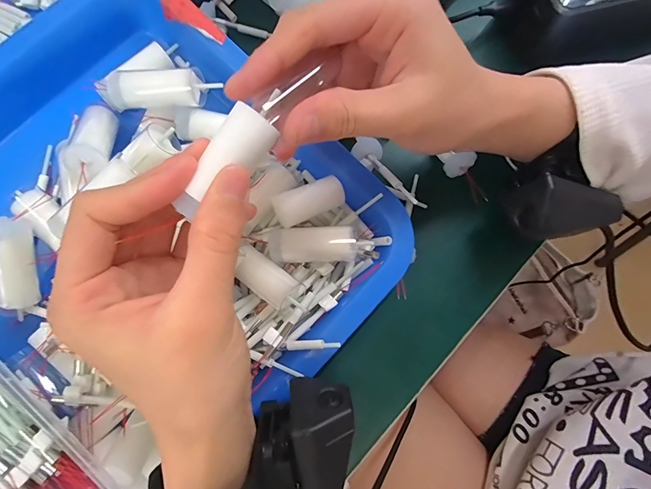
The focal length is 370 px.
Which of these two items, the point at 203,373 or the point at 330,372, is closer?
the point at 203,373

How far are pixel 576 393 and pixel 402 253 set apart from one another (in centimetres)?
27.9

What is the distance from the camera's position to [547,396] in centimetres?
36.9

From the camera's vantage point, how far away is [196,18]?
0.22m

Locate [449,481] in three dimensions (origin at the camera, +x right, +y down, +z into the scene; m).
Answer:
(0.131, 0.253, 0.396)

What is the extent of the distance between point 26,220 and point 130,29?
14.2 centimetres

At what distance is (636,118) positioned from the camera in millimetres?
189

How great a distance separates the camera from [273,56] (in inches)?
5.53

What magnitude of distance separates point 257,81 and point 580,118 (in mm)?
159

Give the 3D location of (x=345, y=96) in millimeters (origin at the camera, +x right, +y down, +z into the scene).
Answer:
(8, -59, 148)

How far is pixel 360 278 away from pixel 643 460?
0.23 m

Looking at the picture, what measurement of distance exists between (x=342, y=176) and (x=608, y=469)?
280 millimetres

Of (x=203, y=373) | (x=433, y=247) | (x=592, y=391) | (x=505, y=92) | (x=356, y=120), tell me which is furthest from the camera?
(x=592, y=391)

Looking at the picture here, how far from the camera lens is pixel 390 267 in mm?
216

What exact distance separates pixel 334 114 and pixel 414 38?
0.04 m

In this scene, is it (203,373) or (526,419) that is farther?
(526,419)

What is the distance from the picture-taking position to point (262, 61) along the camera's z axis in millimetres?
140

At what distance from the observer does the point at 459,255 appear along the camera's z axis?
9.80 inches

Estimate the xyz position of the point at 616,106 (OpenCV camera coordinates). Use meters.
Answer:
(0.143, -0.068, 0.186)

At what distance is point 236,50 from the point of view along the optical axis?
0.745 feet

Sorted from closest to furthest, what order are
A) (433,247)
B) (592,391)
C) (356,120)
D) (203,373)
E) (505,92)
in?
(203,373) < (356,120) < (505,92) < (433,247) < (592,391)

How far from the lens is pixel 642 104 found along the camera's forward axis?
0.620 feet
